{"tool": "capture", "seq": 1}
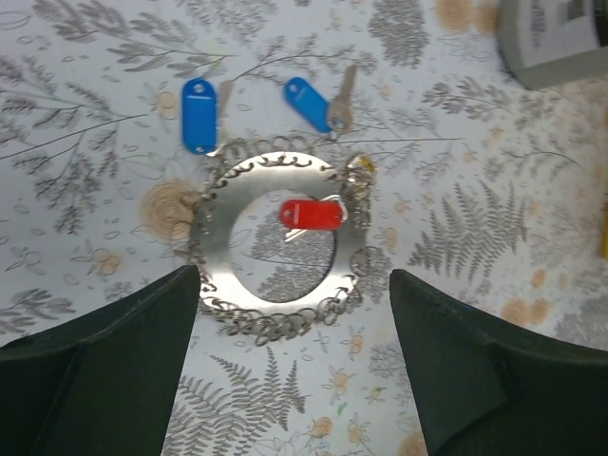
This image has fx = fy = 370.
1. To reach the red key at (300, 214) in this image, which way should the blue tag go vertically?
down
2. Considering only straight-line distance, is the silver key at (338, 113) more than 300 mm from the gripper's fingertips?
No.
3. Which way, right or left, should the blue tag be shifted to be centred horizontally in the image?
right
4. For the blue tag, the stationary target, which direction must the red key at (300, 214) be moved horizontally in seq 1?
left
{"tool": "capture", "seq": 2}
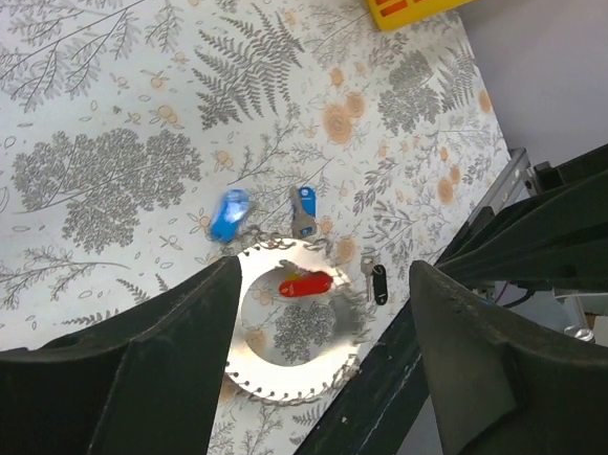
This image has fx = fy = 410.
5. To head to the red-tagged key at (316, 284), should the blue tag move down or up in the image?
down
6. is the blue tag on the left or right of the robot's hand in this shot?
left
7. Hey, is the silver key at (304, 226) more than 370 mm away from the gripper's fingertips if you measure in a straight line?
No.
